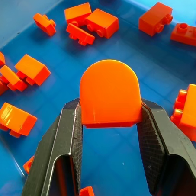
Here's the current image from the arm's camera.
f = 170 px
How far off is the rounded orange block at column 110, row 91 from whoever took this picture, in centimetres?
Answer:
8.9 centimetres
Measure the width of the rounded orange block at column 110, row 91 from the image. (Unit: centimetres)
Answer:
3.2 centimetres
